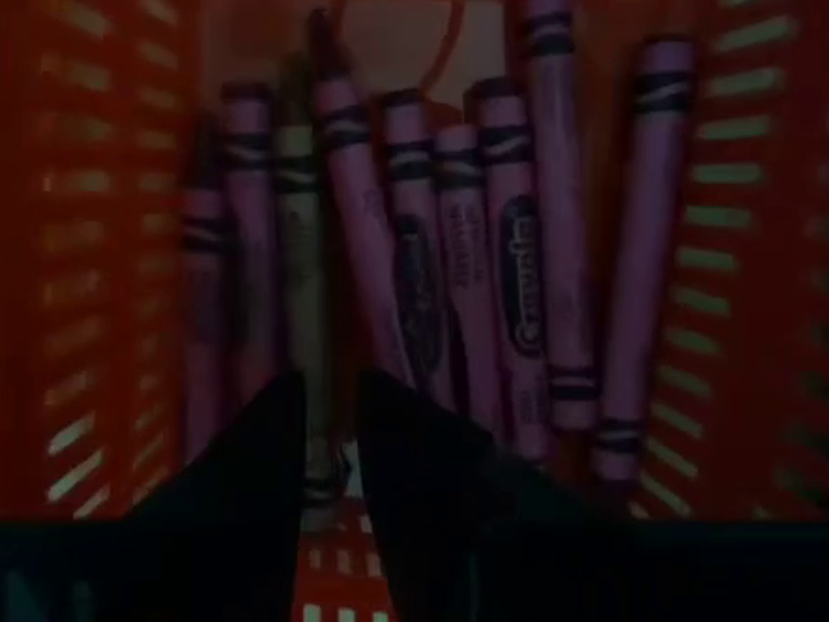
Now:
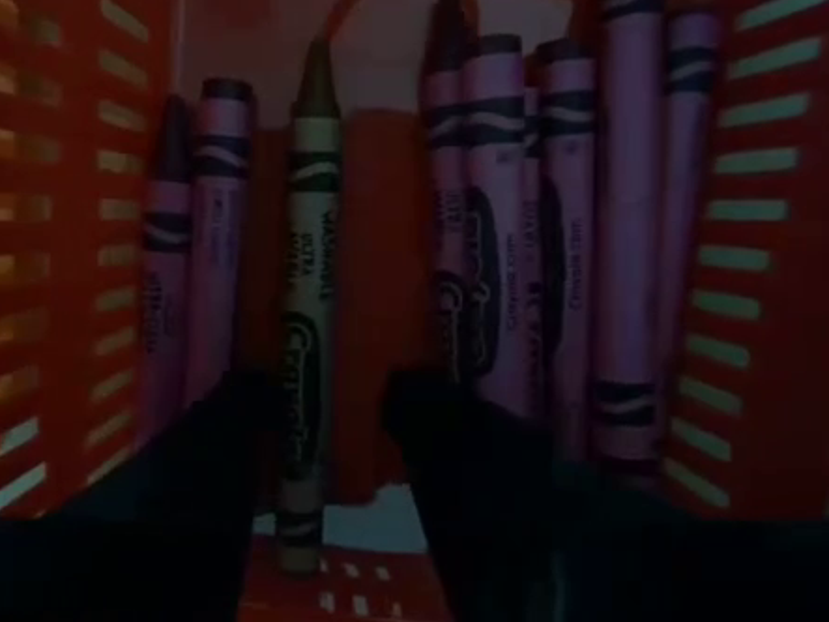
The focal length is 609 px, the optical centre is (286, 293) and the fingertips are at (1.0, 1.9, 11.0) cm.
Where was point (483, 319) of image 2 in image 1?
[429, 323]
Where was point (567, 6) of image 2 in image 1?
[502, 43]
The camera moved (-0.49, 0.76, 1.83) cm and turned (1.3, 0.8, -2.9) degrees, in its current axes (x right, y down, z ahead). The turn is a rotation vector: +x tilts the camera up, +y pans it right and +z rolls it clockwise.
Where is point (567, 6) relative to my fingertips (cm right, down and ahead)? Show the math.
In image 1: (502, 43)
Lens distortion: small
Without the rotation = (502, 43) rotated by (-1.3, -0.8, 2.9) degrees = (502, 71)
Shift in x = 502 - 567 = -65 px
Pixels from centre = 502 - 286 = 216 px
Depth = (focal length * move right - pixels from centre * move ahead) / shift = (609 * (-0.49) - 216 * 1.83) / (-65) = (-298.41 - 395.28) / (-65) = -693.69 / (-65) = 10.7 cm
Right of the camera = (x - centre x) * depth / focal length = (567 - 286) * 10.7 / 609 = 4.9 cm
Down from the camera = (y - centre y) * depth / focal length = (6 - 293) * 10.7 / 609 = -5.0 cm
Offset = (right, down, depth) - fingertips = (4.9, -5.0, 10.7) - (1.0, 1.9, 11.0) = (3.9, -6.9, -0.3) cm
Is that point where the fingertips would close? no
